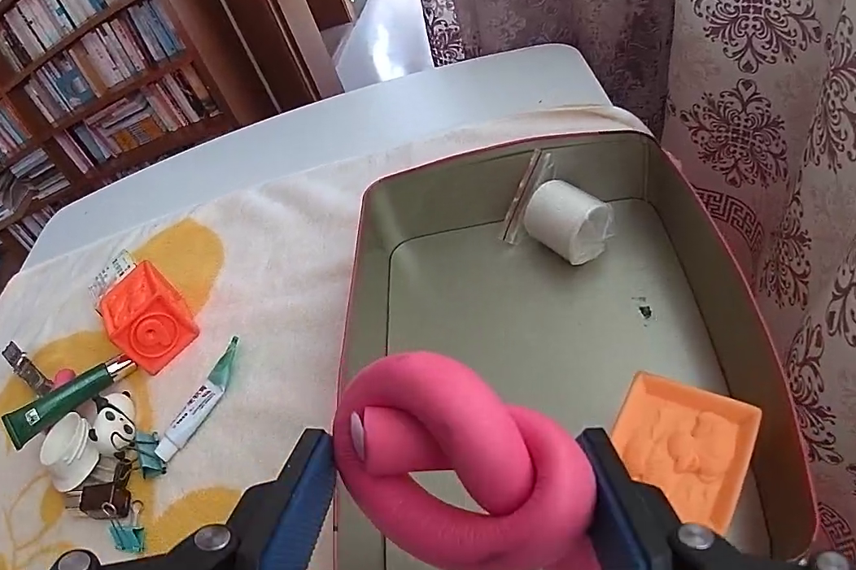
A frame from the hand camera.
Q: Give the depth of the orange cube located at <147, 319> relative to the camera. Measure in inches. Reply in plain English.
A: From where the picture was taken, the orange cube located at <147, 319> is about 11.9 inches away.
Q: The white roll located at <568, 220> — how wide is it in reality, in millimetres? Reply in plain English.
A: Side to side, the width of the white roll located at <568, 220> is about 50 millimetres.
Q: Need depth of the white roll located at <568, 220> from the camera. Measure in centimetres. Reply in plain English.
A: The white roll located at <568, 220> is at a depth of 26.3 centimetres.
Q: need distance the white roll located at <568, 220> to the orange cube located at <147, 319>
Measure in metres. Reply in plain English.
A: Measured point to point, the white roll located at <568, 220> and the orange cube located at <147, 319> are 0.283 metres apart.
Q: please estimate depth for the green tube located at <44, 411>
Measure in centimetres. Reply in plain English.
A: Looking through the camera, the green tube located at <44, 411> is about 27.5 centimetres away.
